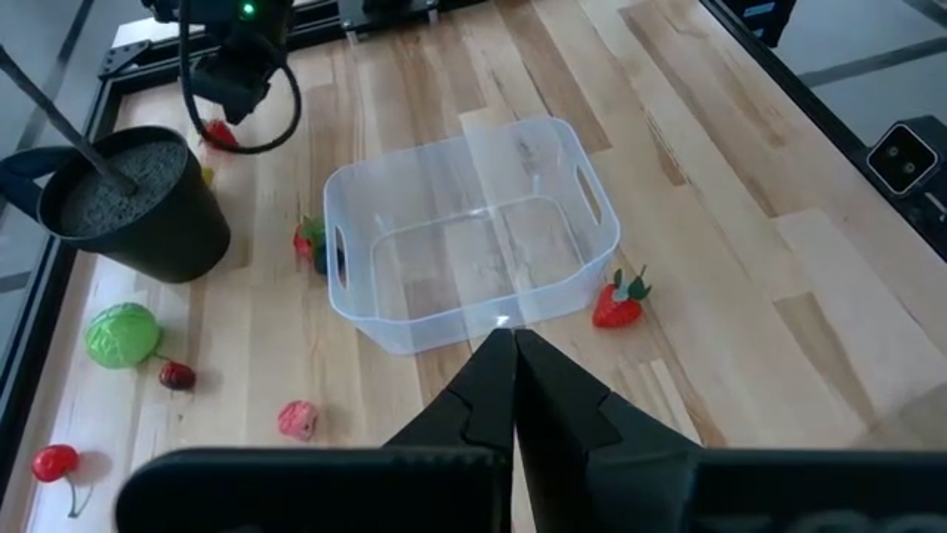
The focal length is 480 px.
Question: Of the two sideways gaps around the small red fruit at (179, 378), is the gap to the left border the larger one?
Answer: no

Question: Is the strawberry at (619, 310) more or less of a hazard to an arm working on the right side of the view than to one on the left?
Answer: more

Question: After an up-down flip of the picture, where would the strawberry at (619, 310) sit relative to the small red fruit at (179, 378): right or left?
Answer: right

